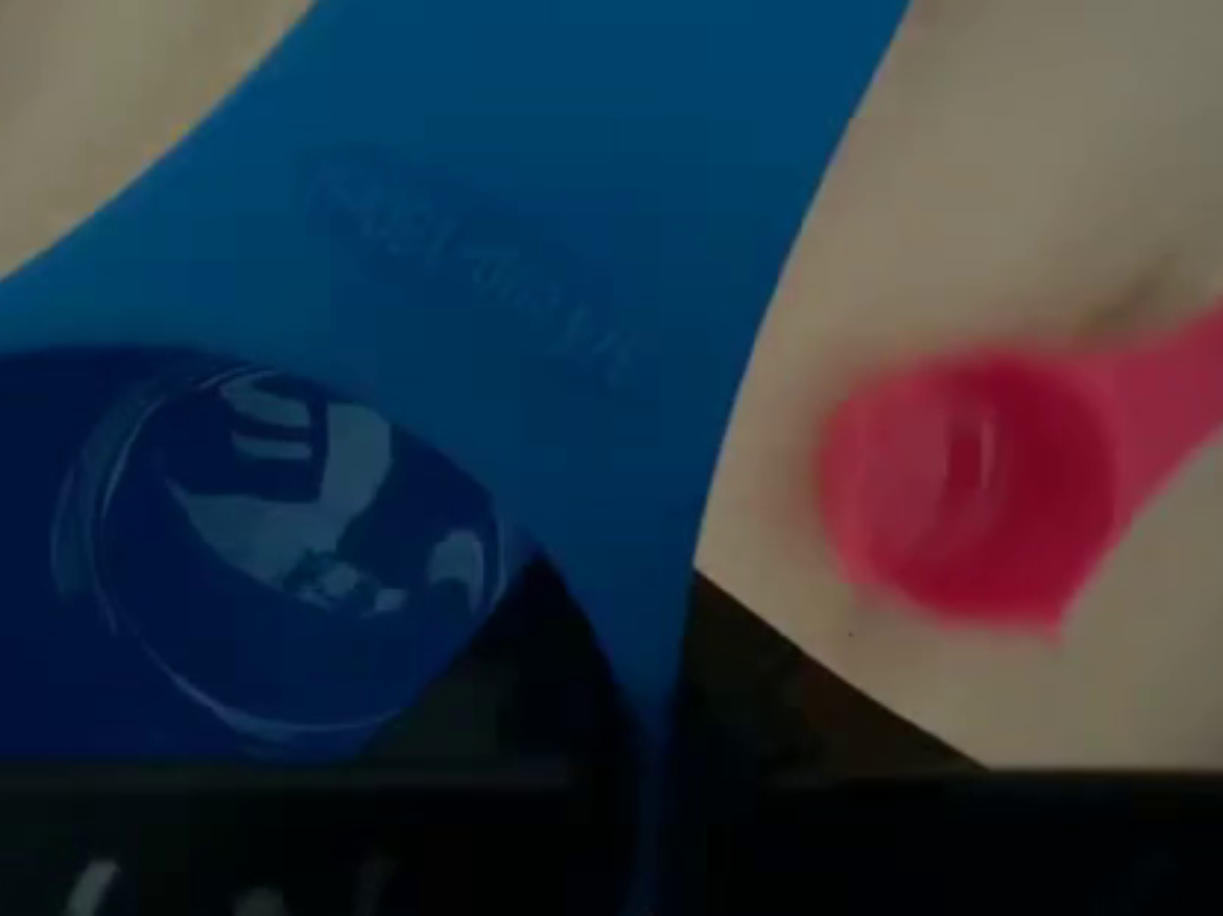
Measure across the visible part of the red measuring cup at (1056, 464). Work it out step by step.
Physical span ≈ 6.9 cm
Opposite edges: (1032, 347), (1081, 584)
Span in the image = sqrt((1081 - 1032)^2 + (584 - 347)^2) = 242 px
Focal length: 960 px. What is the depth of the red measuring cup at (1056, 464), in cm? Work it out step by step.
Distance from the camera = focal length * physical span / span in the image = 960 * 6.9 / 242 = 27.4 cm
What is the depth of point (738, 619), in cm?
8.4
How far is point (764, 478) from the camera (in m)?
0.295
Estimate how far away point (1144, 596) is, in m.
0.306
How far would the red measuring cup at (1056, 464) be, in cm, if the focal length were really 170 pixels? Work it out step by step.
Distance from the camera = focal length * physical span / span in the image = 170 * 6.9 / 242 = 4.8 cm
